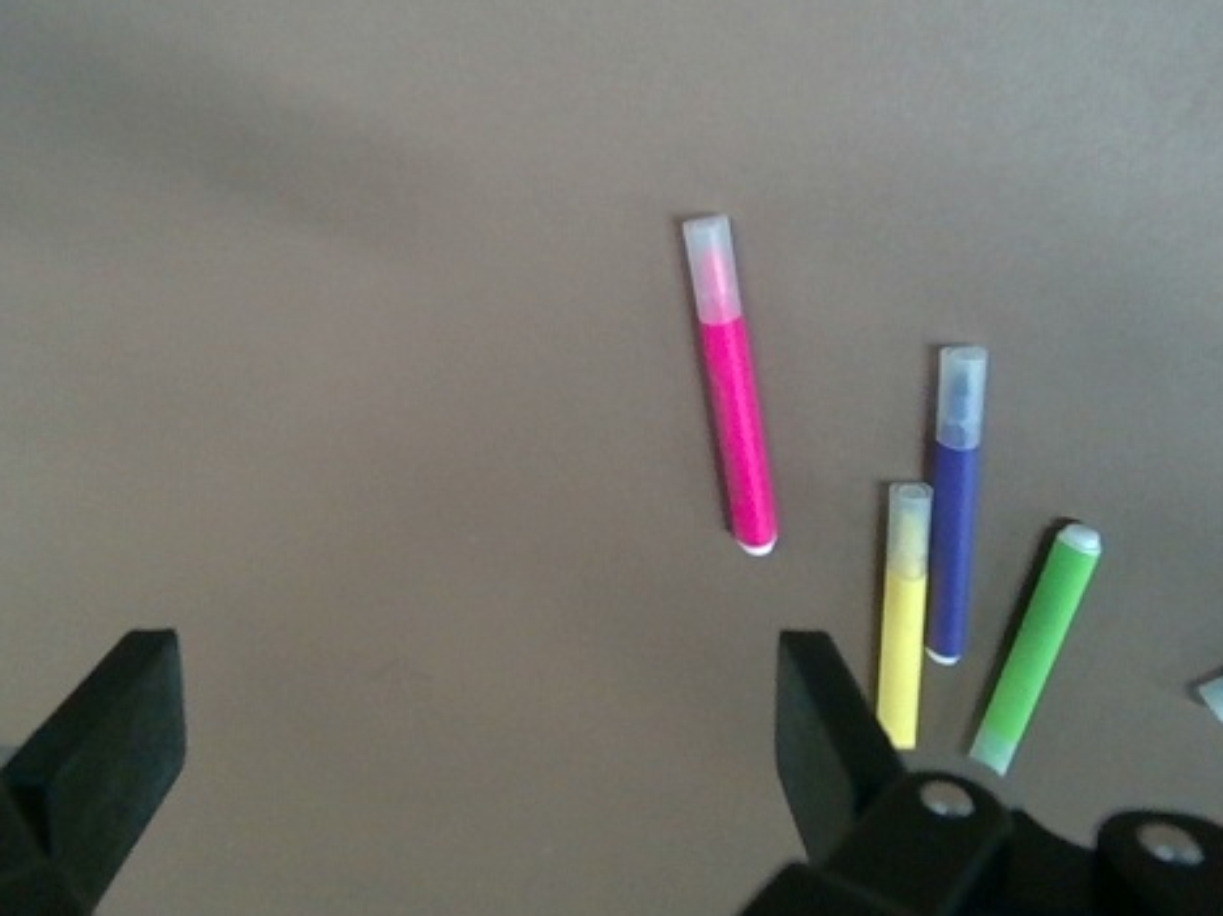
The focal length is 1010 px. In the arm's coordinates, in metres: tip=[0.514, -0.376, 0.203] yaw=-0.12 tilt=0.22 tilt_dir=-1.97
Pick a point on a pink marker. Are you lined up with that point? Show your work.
Pink marker: at (726, 340)
Where the gripper would land: (550, 316)
Offset right in the image ≈ 0.062 m
Offset up in the image ≈ -0.006 m
Image right, in the arm's axes = (cos(yaw), sin(yaw)) = (cos(-0.12), sin(-0.12)) = (0.993, -0.120)
Image up, in the arm's axes = (-sin(yaw), cos(yaw)) = (0.120, 0.993)
Move = offset right × image right + offset up × image up = 0.062 × (0.993, -0.120) + (-0.006) × (0.120, 0.993) = (0.061, -0.013) m
Goal = tip + move = (0.514, -0.376) + (0.061, -0.013) = (0.575, -0.389) m
Distance to move = √(0.061² + (-0.013)²) = 0.062 m
Lined up (within 0.02 m)? 0.062 ≥ 0.02, so no
